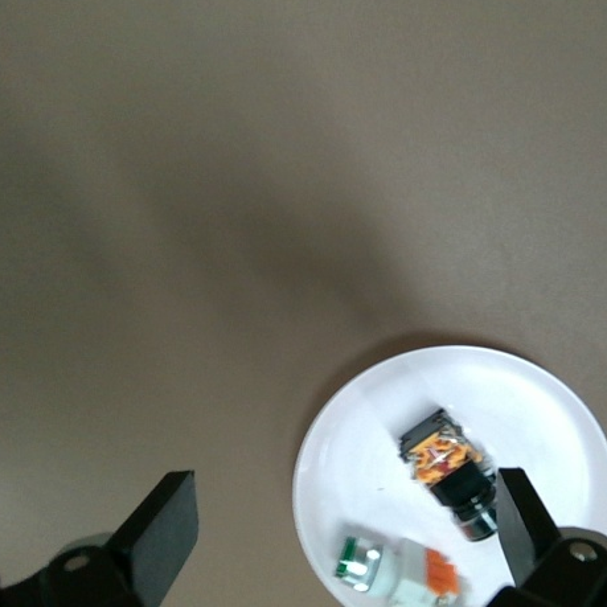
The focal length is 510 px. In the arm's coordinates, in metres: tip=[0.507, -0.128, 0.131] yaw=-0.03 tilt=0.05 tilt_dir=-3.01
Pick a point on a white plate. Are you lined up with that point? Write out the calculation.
White plate: at (525, 418)
Going straight down, the gripper lands at: (370, 369)
Gap right in the image ≈ 0.089 m
Gap up in the image ≈ -0.031 m
Image right, in the arm's axes = (cos(yaw), sin(yaw)) = (cos(-0.03), sin(-0.03)) = (1.000, -0.030)
Image up, in the arm's axes = (-sin(yaw), cos(yaw)) = (0.030, 1.000)
Move = gap right · image right + gap up · image up = 0.089 · (1.000, -0.030) + (-0.031) · (0.030, 1.000) = (0.088, -0.034) m
New position = tip + move = (0.507, -0.128) + (0.088, -0.034) = (0.595, -0.162) m
Length of the move = √(0.088² + (-0.034)²) = 0.094 m
Lined up (within 0.02 m)? 0.094 ≥ 0.02, so no
